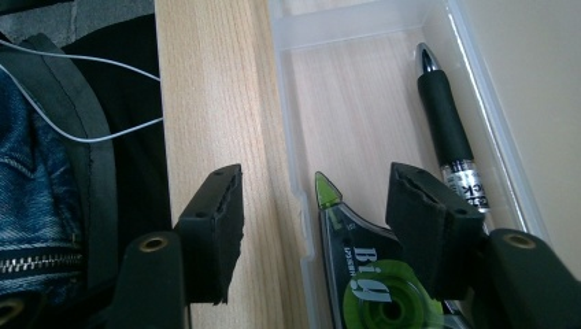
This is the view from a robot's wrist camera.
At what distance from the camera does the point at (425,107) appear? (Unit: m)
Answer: 0.120 meters
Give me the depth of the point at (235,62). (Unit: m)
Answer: 0.142 meters
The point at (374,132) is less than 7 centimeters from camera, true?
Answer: no
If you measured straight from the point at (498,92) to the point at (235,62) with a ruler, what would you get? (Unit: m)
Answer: 0.117 meters
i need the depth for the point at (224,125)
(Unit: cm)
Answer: 13.3 centimeters
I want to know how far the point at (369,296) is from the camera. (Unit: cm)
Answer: 9.6 centimeters
